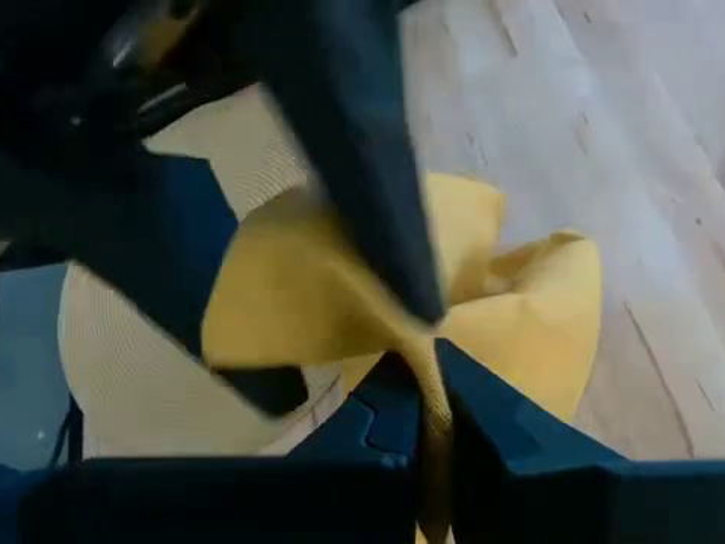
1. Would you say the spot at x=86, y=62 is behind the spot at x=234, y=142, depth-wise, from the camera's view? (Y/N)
N
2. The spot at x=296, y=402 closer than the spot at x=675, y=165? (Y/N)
Y
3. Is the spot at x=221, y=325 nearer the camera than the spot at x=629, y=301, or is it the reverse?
the spot at x=221, y=325
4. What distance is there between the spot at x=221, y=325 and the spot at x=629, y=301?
0.311 m
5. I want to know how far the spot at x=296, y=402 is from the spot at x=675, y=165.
0.351 m
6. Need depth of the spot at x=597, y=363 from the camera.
0.323 m
